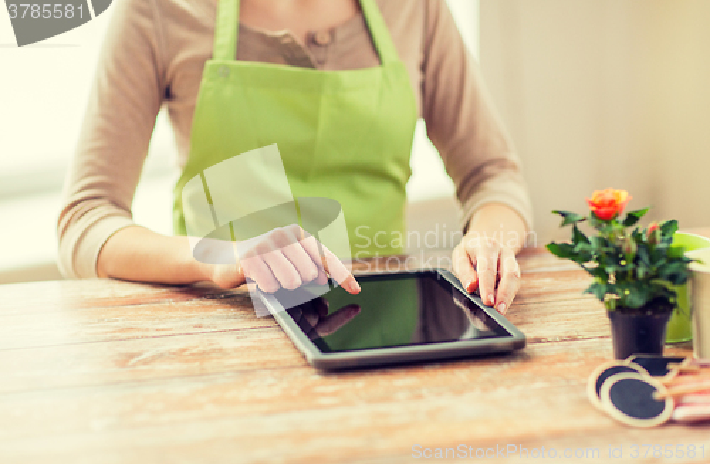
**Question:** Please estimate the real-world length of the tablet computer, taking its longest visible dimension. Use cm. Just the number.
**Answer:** 26.3

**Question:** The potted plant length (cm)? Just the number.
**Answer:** 16.0

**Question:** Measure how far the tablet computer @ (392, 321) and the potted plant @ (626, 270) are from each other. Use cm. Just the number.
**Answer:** 25.3

